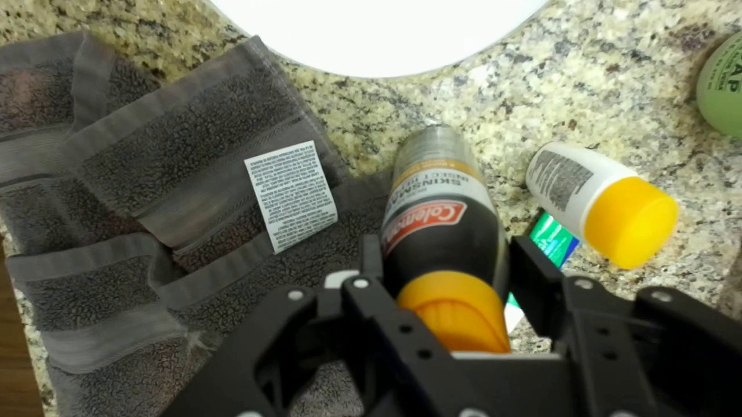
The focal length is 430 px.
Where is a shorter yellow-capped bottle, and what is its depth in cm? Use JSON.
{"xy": [617, 212], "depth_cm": 19.2}
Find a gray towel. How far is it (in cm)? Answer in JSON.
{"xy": [155, 158], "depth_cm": 25.6}
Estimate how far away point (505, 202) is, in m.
0.300
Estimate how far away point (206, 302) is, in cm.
24.7
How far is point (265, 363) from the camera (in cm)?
9.1
